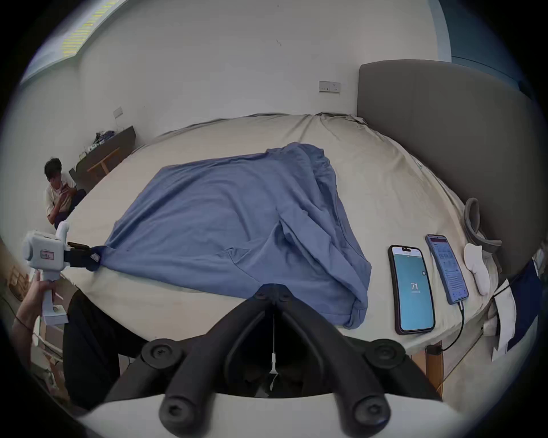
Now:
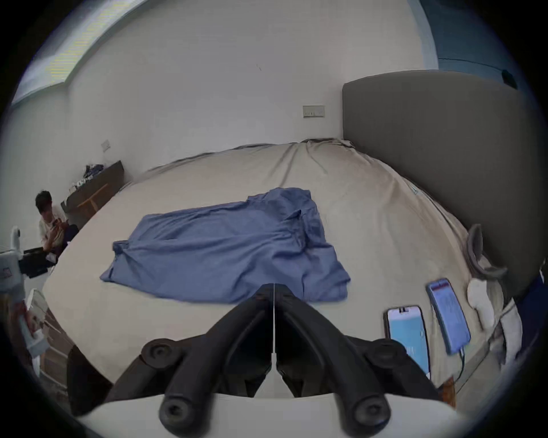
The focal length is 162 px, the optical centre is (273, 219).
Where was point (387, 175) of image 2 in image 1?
[395, 149]
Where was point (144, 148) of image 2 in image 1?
[158, 113]
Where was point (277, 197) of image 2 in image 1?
[294, 148]
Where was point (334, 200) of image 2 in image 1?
[344, 160]
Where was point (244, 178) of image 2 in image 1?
[260, 138]
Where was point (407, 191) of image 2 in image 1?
[412, 164]
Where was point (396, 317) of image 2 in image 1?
[400, 253]
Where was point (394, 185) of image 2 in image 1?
[401, 158]
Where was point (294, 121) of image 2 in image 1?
[309, 94]
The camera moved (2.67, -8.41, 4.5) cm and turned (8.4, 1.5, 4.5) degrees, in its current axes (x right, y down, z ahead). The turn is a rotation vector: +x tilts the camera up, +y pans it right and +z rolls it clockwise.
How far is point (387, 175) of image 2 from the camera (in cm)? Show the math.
Match in image 1: (395, 149)
Lens distortion: too large to triangulate
Estimated depth ≈ 60.3 cm
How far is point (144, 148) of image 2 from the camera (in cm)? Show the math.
Match in image 1: (158, 113)
Lens distortion: too large to triangulate
Estimated depth ≈ 116.8 cm
